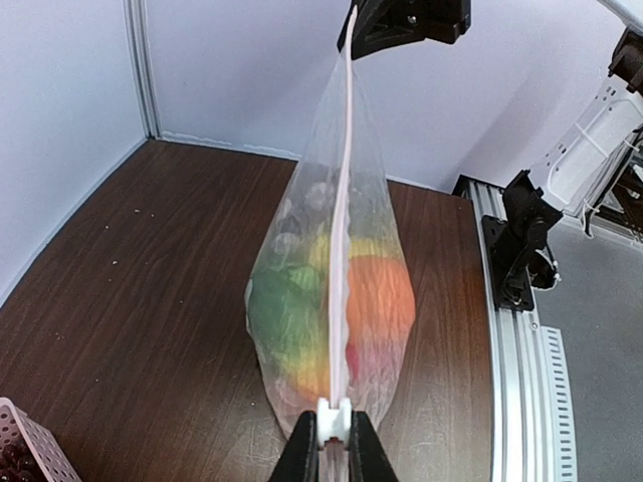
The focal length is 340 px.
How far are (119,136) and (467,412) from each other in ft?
2.577

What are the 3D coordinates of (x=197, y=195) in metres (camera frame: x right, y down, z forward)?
(-0.226, -0.095, 0.540)

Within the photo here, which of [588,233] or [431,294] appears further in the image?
[588,233]

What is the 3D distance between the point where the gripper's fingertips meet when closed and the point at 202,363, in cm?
30.6

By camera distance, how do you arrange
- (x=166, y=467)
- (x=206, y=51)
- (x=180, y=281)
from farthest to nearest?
(x=206, y=51) → (x=180, y=281) → (x=166, y=467)

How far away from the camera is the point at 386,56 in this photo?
51.6 cm

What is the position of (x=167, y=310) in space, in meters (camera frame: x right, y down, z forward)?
(-0.205, 0.075, 0.389)

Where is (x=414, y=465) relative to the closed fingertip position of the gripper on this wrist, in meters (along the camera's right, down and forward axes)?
(0.087, 0.171, 0.204)

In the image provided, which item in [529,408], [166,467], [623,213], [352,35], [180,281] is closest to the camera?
[352,35]

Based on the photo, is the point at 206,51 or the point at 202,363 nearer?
the point at 202,363

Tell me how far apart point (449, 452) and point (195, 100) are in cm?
75.7

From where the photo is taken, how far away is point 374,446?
0.072 metres

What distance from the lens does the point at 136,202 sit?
1.690ft

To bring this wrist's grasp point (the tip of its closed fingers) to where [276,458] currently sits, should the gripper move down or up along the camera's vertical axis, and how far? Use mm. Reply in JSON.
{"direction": "down", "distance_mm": 154}

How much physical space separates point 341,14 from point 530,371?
62.2cm

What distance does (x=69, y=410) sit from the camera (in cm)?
27.9

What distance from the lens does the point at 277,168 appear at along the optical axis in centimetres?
61.3

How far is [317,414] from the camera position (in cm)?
8.6

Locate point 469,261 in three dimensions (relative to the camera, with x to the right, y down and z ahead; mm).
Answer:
(222, 16, 506)

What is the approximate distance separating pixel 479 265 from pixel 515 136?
28.2cm

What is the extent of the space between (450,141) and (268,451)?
1.953 feet

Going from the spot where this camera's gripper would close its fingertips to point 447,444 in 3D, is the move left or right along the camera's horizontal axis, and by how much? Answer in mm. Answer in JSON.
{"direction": "right", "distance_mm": 127}

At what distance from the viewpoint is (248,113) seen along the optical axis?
64.2 centimetres

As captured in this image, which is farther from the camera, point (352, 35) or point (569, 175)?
point (569, 175)

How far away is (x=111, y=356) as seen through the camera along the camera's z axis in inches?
13.16

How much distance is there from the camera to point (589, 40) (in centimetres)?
39.1

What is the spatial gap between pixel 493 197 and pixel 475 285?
0.255 metres
